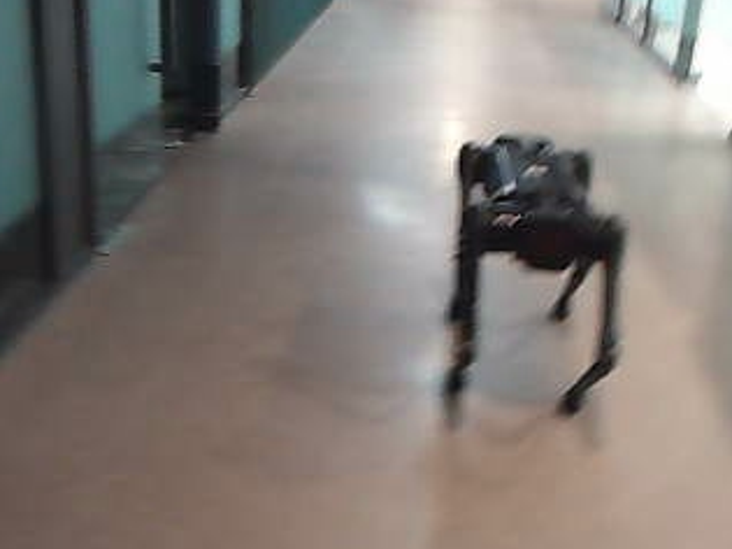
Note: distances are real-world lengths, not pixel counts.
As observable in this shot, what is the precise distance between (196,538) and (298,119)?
117.25 inches

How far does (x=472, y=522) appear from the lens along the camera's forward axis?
6.031 feet

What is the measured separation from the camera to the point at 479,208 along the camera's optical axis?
2.082 m

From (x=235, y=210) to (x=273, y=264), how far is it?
0.474 meters

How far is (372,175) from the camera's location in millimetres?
3785

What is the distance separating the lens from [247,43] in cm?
468.3

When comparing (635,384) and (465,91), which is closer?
(635,384)

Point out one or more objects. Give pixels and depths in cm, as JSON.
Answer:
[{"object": "floor", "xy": [238, 408], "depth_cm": 219.0}, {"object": "robot dog", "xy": [530, 250], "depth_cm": 204.8}]

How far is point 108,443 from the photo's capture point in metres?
2.041

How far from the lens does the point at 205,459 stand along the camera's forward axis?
78.74 inches

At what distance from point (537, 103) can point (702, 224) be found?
169.7cm

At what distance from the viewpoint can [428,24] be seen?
6512 millimetres

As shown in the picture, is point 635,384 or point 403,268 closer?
point 635,384

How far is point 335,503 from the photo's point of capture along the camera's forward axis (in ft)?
6.167

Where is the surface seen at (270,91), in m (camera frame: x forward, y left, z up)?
(5.016, 0.444, 0.858)

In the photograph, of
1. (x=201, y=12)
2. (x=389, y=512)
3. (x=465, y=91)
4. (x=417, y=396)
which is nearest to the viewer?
(x=389, y=512)

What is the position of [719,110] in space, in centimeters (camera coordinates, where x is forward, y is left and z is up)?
(516.6, -177.1, 82.5)

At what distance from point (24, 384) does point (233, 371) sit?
419 millimetres
